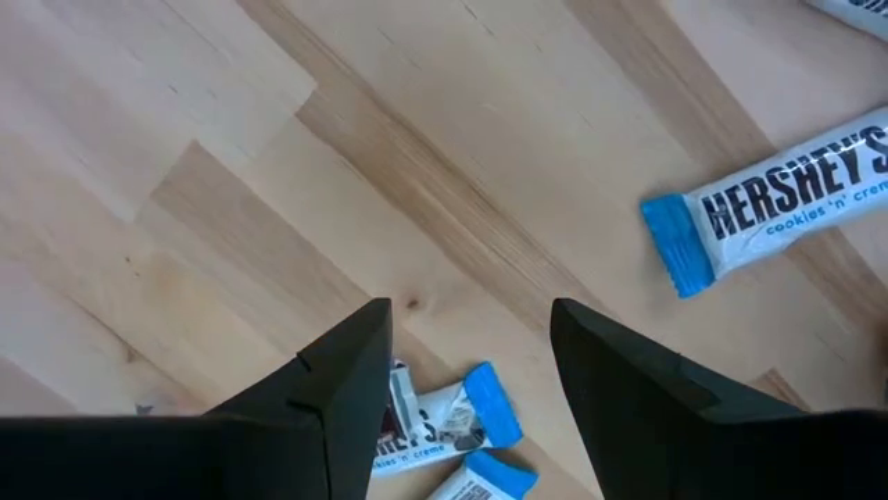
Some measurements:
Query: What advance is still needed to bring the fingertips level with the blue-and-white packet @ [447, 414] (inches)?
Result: Around 1.6 inches
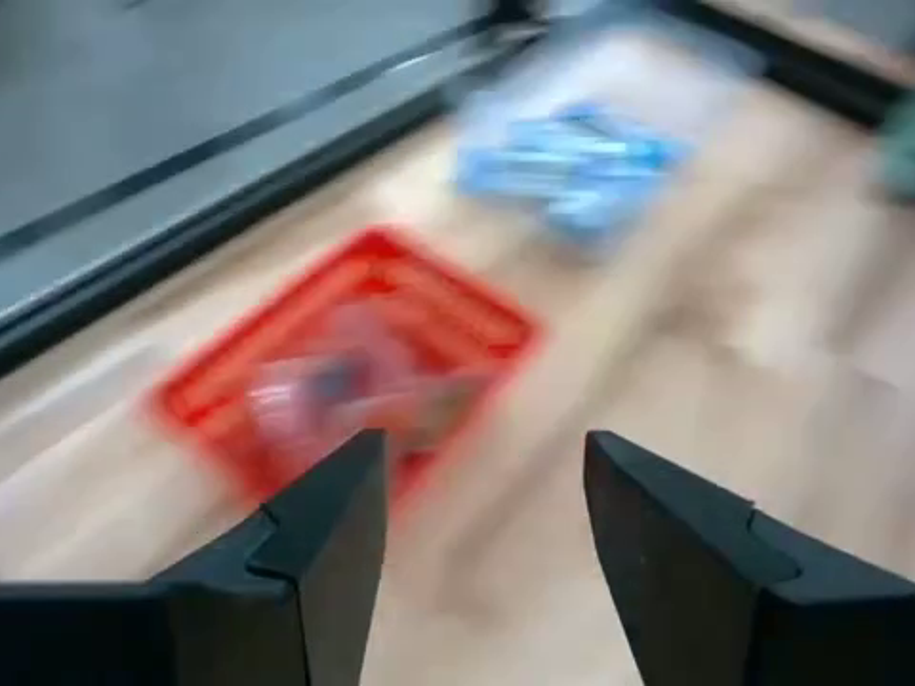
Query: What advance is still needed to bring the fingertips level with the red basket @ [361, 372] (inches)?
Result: Around 7.1 inches
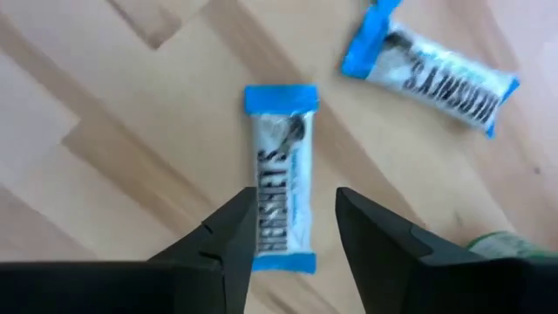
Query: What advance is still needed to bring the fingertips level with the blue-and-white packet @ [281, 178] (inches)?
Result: Around 0.9 inches
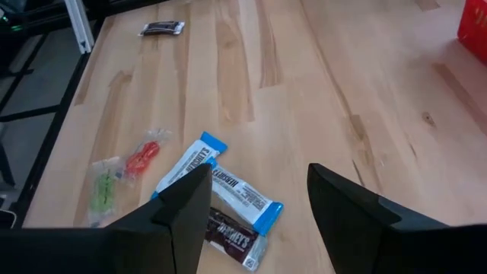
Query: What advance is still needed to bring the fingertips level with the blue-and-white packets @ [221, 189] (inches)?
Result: Around 4.0 inches
